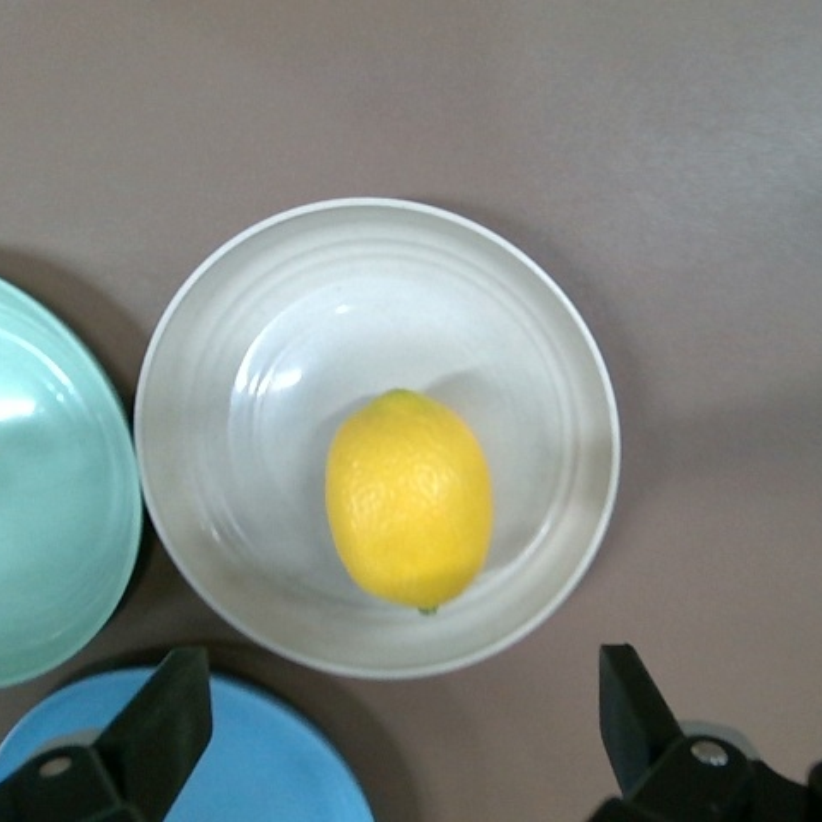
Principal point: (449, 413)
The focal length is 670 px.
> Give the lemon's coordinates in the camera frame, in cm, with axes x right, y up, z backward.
(-1.4, -2.2, -22.9)
